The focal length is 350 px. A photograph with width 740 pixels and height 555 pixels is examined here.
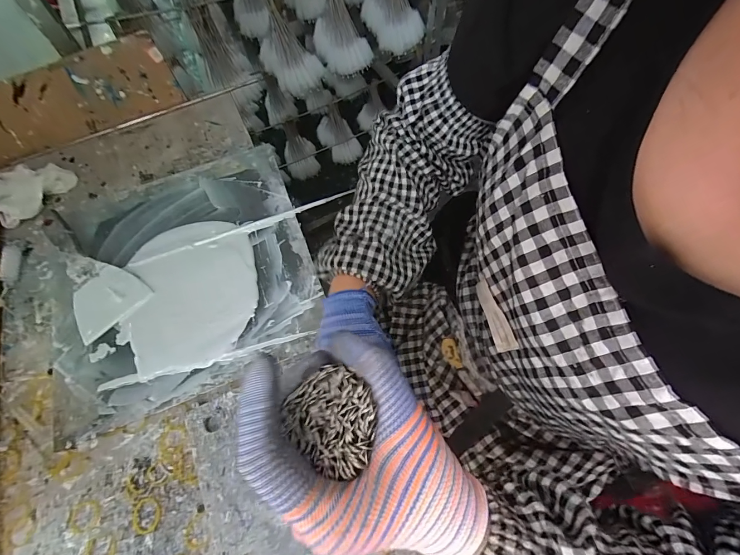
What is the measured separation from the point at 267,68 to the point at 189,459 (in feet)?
2.892

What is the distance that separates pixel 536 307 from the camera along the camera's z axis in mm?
244

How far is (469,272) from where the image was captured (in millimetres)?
399

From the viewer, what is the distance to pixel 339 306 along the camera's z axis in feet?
1.020

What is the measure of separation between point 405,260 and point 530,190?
0.493ft

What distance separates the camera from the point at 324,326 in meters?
0.311

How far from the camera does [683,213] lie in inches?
6.82

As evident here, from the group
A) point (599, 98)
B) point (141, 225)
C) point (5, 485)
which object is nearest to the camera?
point (599, 98)

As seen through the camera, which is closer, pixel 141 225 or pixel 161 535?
pixel 161 535

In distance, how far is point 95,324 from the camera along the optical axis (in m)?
0.440

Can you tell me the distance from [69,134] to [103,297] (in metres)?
0.319

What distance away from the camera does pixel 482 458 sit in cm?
43.2

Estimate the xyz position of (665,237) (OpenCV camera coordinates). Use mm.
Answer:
(153, -21, 182)

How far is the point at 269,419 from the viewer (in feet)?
0.510

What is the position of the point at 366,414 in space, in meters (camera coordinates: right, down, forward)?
(-0.002, 0.069, 0.176)

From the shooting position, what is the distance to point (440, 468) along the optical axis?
18.2 cm

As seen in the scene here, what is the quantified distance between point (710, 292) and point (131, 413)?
1.690 ft

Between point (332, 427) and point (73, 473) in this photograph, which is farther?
point (73, 473)

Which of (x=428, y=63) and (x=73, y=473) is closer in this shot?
(x=428, y=63)

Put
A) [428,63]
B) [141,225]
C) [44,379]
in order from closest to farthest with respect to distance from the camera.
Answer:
[428,63], [44,379], [141,225]

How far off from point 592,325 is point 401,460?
5.78 inches

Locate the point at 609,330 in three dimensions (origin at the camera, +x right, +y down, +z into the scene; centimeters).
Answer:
(14.6, 3.2, 21.4)

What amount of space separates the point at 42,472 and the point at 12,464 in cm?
3.7
